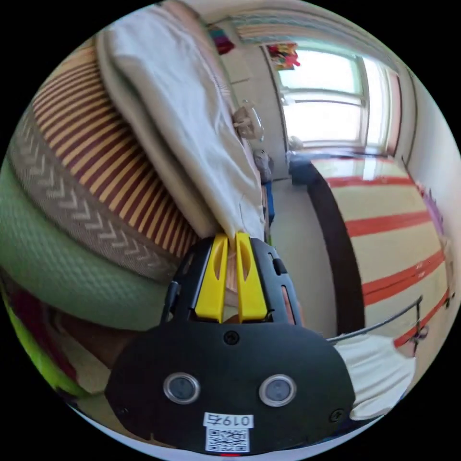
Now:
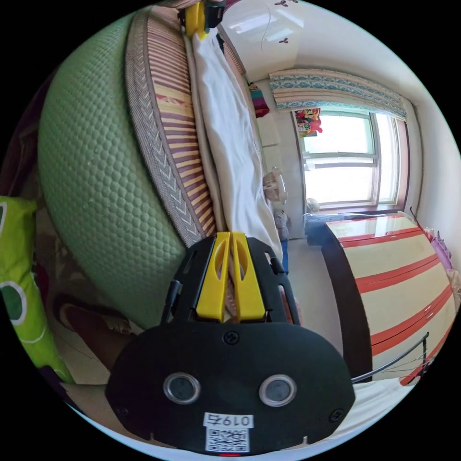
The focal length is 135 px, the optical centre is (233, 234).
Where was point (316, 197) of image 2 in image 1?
[299, 135]
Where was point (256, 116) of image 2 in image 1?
[220, 54]
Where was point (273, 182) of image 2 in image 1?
[245, 117]
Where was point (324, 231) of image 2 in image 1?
[309, 170]
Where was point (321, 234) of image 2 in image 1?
[306, 174]
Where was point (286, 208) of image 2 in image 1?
[266, 146]
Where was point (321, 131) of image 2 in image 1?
[298, 65]
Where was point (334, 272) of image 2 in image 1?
[322, 213]
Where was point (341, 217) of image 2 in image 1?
[327, 156]
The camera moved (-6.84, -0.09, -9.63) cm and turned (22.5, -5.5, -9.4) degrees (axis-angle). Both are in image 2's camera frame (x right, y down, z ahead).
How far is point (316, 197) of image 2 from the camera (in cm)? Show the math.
Same point in image 1: (299, 135)
Lens distortion: too large to triangulate
Depth ≈ 219.9 cm
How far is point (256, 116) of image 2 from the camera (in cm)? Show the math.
Same point in image 1: (220, 54)
Lens distortion: too large to triangulate
Depth ≈ 145.0 cm
